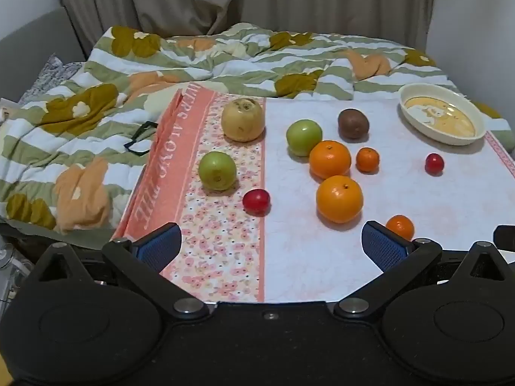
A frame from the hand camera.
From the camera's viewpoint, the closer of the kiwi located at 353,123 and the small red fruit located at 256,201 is the small red fruit.
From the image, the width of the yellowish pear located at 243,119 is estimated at 6.9 cm.
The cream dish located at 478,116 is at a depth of 46.4 cm.
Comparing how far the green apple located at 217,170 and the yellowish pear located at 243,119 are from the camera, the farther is the yellowish pear.
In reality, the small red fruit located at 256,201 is 3.4 cm wide.
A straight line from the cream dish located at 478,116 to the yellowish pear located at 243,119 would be 47.7 cm long.
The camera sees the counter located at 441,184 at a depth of 37.4 cm.
